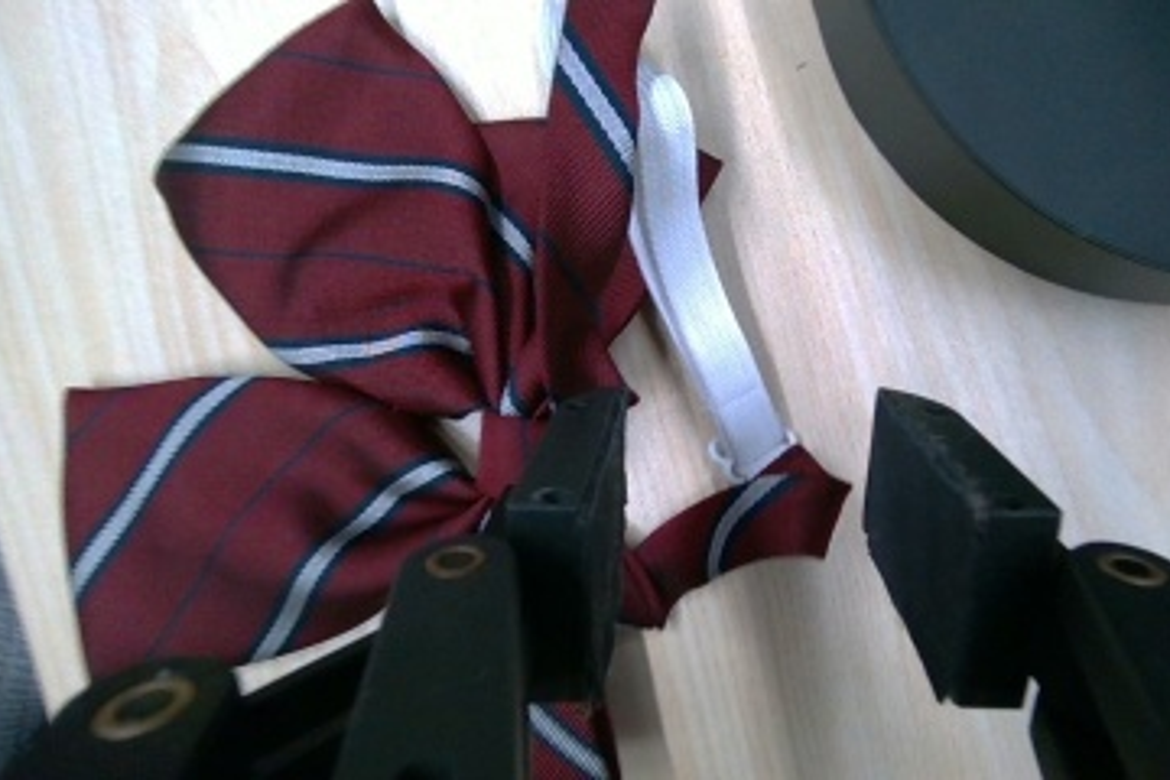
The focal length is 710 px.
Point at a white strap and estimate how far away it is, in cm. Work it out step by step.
Pixel: (752, 443)
Opposite edges: (641, 114), (754, 474)
Size in the image = sqrt((754 - 641)^2 + (474 - 114)^2) = 377 px
Real size ≈ 6.7 cm
Distance from the camera = focal length * real size / size in the image = 710 * 6.7 / 377 = 12.6 cm
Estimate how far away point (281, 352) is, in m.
0.138
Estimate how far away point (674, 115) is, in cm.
11.4
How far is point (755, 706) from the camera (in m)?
0.147
